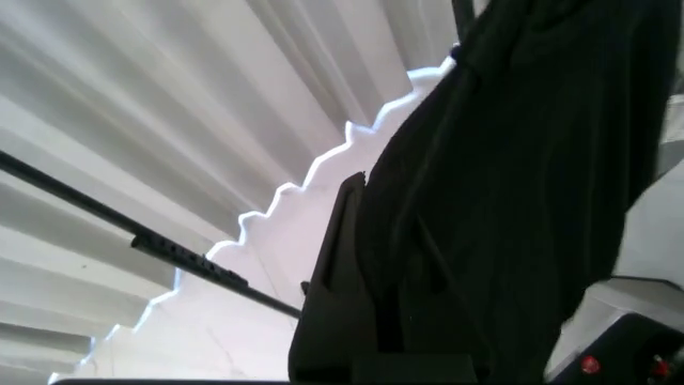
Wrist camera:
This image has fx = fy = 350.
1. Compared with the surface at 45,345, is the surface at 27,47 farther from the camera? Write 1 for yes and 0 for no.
0
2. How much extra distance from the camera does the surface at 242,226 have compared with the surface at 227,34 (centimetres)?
55cm
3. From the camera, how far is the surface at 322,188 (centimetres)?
140cm
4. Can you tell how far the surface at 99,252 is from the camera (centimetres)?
109cm
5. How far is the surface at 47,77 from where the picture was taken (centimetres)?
78cm
